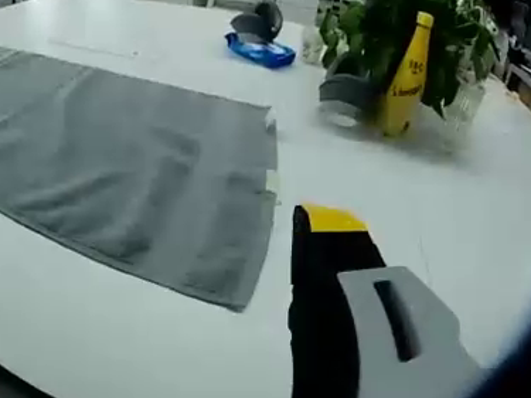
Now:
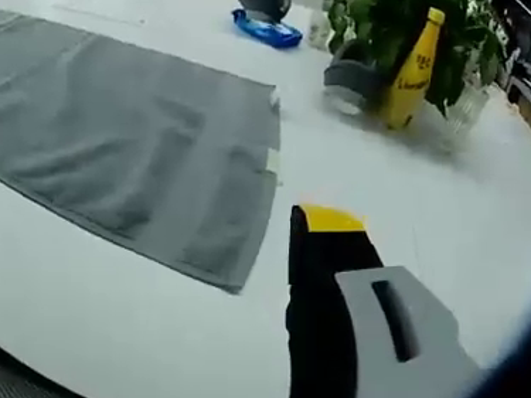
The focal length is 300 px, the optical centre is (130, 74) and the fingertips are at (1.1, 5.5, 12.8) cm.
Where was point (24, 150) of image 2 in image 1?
[22, 188]
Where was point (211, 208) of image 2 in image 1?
[211, 234]
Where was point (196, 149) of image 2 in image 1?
[193, 177]
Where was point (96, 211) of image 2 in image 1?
[99, 241]
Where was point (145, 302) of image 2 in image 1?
[149, 324]
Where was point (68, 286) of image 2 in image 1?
[73, 312]
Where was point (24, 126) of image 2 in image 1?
[22, 164]
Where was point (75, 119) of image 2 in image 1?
[73, 155]
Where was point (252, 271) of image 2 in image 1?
[255, 293]
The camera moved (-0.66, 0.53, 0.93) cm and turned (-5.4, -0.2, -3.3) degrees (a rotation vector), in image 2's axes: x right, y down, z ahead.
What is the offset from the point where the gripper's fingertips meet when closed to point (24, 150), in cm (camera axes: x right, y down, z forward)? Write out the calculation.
Same point in image 1: (22, 188)
Lens distortion: too large to triangulate
Depth by eye: about 28.9 cm
Right of the camera: about -10.9 cm
Down from the camera: about 7.9 cm
From the fingertips = (right, down, depth) - fingertips = (-10.9, 7.9, 28.9) - (1.1, 5.5, 12.8) = (-12.0, 2.4, 16.1) cm
Between the fingers? no
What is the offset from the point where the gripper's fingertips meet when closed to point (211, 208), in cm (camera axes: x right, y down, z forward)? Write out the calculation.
Same point in image 1: (211, 234)
Lens distortion: too large to triangulate
Depth by eye: about 24.7 cm
Right of the camera: about 7.4 cm
Down from the camera: about 12.3 cm
From the fingertips = (right, down, depth) - fingertips = (7.4, 12.3, 24.7) - (1.1, 5.5, 12.8) = (6.3, 6.8, 11.9) cm
Between the fingers? no
